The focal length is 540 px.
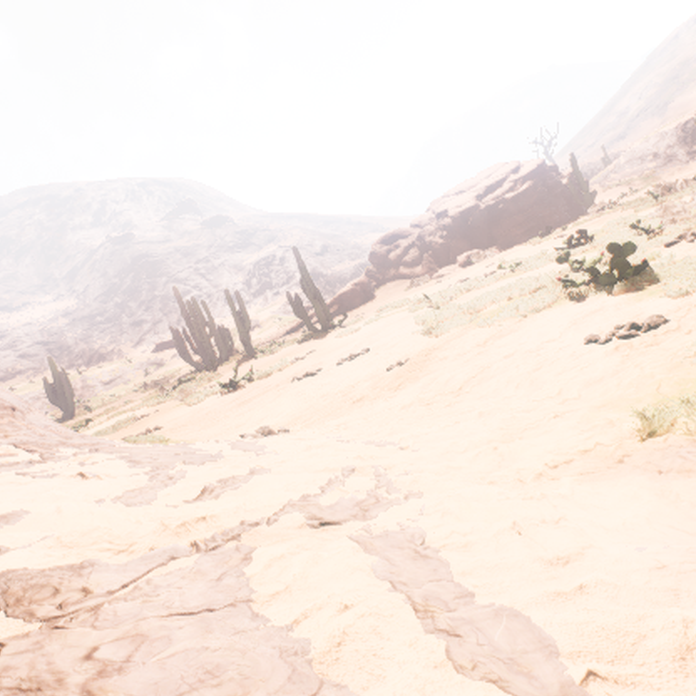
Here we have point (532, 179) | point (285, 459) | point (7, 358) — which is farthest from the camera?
point (7, 358)

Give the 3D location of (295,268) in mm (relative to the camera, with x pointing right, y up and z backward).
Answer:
(-6598, 9865, -65003)

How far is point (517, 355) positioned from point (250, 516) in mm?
4597

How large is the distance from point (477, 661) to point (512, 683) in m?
0.09

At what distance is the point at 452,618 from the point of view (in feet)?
4.46

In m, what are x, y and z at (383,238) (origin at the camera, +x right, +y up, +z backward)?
(2.37, 7.52, -36.23)

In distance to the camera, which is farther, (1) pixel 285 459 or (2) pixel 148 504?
(1) pixel 285 459

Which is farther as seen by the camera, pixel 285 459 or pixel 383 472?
pixel 285 459

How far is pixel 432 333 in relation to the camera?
387 inches

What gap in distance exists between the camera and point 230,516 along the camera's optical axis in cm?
207

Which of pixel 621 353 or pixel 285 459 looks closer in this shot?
pixel 285 459

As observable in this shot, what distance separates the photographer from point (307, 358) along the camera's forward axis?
14620 mm

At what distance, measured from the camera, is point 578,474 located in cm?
257

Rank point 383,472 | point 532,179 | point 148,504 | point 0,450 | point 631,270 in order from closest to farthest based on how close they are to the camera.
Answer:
point 148,504, point 383,472, point 0,450, point 631,270, point 532,179

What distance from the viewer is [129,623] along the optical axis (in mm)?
1295

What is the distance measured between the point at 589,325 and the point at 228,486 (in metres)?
4.93

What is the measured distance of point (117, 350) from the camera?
194ft

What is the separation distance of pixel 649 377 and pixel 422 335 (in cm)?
666

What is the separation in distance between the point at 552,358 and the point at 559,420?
6.23 feet

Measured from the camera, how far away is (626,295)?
6.82 metres

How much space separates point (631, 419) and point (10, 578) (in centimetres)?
320

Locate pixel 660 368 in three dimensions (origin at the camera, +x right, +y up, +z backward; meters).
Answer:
(2.24, -0.14, -4.01)

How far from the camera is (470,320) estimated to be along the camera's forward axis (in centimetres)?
948
